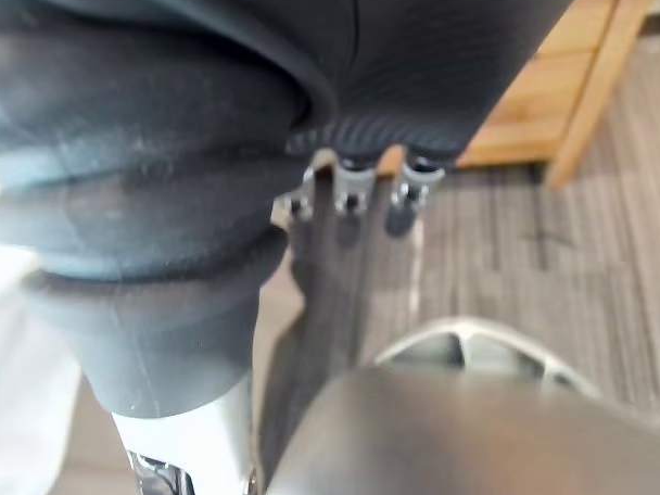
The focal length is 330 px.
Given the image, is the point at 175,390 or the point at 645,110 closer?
the point at 175,390

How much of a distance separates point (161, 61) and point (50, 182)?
0.029 meters

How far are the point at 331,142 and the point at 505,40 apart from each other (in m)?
0.047

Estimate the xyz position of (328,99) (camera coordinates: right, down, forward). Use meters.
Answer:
(0.000, -0.032, 0.072)

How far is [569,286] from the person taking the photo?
20.94 inches

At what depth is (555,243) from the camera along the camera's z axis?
1.848 ft

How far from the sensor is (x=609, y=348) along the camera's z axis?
1.589 feet

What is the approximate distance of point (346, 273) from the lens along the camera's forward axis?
0.639 metres

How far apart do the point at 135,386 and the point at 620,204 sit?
727mm

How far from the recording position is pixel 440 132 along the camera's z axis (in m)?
0.099

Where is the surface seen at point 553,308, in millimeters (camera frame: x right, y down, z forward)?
(349, 97, 525)

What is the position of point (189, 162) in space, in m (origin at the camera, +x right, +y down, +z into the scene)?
(-0.023, -0.014, 0.052)

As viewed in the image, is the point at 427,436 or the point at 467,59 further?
the point at 427,436

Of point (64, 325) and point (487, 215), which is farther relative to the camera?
point (487, 215)

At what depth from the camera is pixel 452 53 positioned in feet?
0.231

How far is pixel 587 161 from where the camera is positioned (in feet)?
1.985

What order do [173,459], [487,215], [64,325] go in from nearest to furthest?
1. [64,325]
2. [173,459]
3. [487,215]

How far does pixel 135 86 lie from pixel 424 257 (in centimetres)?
60.3

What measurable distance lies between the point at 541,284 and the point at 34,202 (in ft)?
2.069

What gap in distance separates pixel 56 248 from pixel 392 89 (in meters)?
0.076

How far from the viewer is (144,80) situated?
0.043 meters

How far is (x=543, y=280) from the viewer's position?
544 mm

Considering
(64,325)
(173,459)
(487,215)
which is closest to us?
(64,325)
